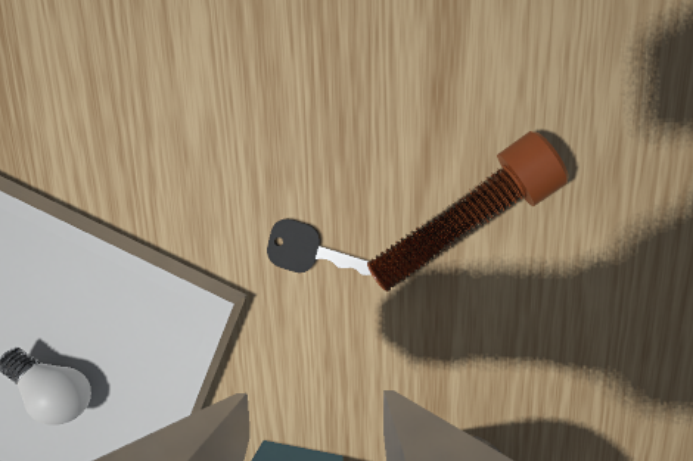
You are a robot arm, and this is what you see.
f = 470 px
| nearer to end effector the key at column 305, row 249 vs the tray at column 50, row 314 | key |
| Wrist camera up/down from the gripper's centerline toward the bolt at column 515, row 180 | up |
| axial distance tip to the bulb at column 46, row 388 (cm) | 7.9 |
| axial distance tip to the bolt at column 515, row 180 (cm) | 5.3 |
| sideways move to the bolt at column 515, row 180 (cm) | 7.2 to the right |
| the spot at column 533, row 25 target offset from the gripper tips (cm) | 8.1 to the right, 12.4 up and 7.1 forward |
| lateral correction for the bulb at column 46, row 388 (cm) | 13.2 to the left |
